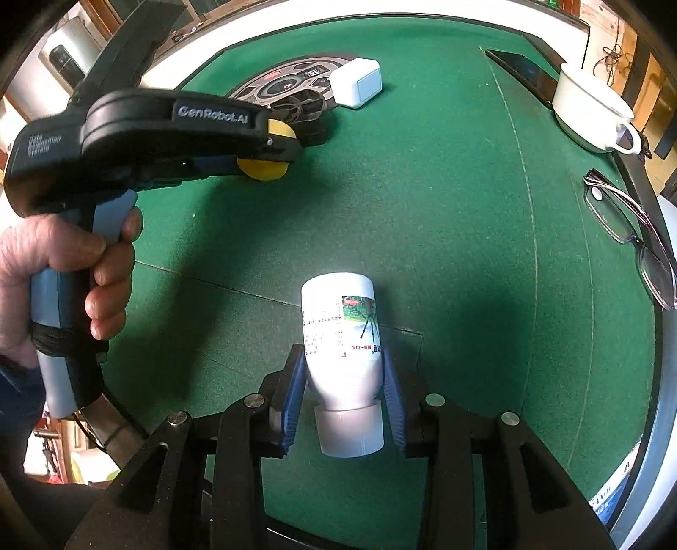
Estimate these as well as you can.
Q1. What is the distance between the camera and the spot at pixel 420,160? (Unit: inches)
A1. 6.4 inches

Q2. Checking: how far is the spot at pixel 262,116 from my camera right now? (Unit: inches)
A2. 3.6 inches

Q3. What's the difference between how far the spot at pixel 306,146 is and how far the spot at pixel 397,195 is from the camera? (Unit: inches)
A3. 1.4 inches

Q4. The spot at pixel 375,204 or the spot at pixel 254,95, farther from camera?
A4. the spot at pixel 254,95

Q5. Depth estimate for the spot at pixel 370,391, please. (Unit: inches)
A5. 3.9 inches

